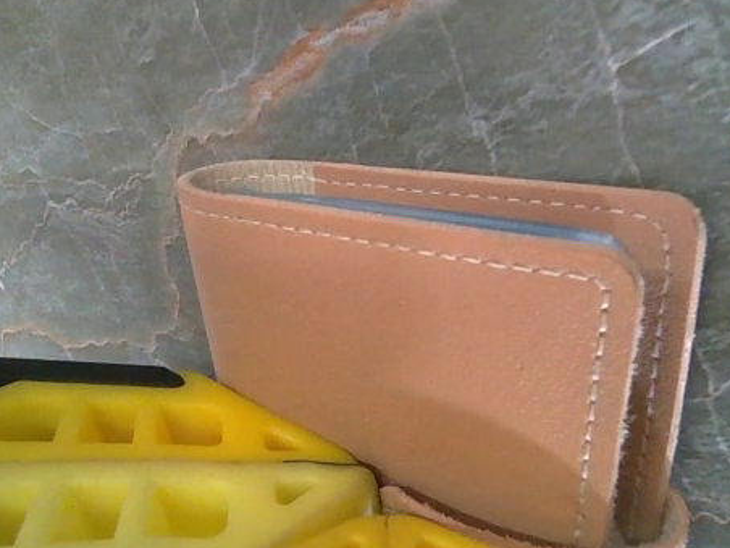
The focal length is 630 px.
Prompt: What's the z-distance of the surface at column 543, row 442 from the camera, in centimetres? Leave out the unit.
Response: 7.6

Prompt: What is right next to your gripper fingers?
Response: The folded tan leather item is right next to them.

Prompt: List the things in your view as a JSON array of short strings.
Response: ["folded tan leather wallet or card holder", "yellow gripper fingers", "veined grey-green stone-look surface"]

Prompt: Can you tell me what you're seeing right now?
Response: I see a tan leather item with pale stitching, folded over like a wallet or card holder, in front of a grey-green marble-like surface with yellow gripper fingers at the lower left.

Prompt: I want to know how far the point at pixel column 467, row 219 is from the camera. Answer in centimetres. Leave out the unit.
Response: 7.9

